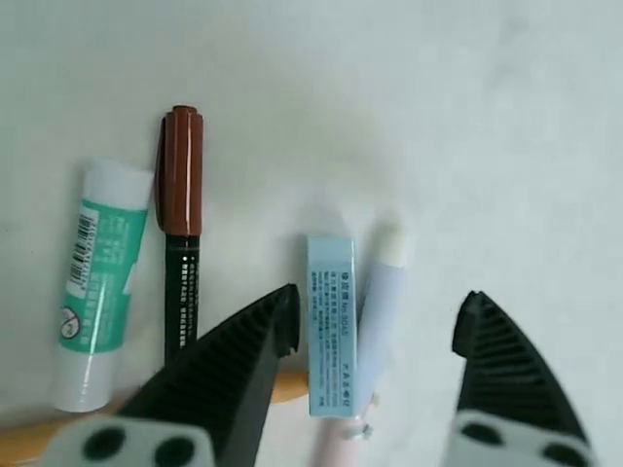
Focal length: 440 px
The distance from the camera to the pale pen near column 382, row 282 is 6.8 inches.
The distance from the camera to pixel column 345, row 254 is 5.9 inches.
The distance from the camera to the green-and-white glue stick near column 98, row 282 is 5.5 inches.
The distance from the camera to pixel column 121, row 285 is 5.6 inches.
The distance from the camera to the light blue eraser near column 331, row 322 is 5.9 inches.
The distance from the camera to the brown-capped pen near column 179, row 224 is 5.6 inches.
